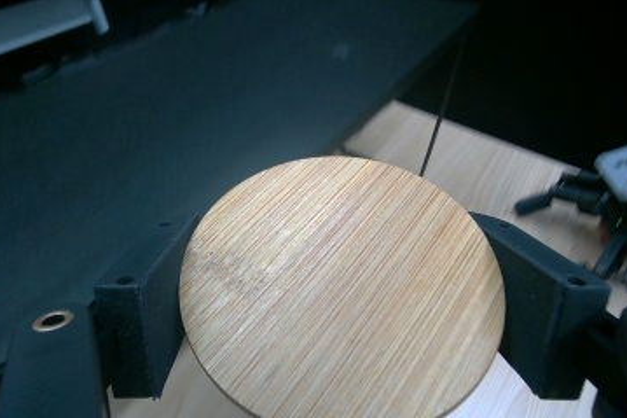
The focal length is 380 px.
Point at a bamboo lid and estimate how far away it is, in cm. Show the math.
Location: (343, 282)
Edges: (180, 286), (502, 286)
Apparent size = 502 - 180 = 322 px
Actual size: about 6.9 cm
Depth = focal length * actual size / apparent size = 380 * 6.9 / 322 = 8.1 cm
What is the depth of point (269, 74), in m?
0.296
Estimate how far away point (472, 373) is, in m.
0.071
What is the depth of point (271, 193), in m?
0.095
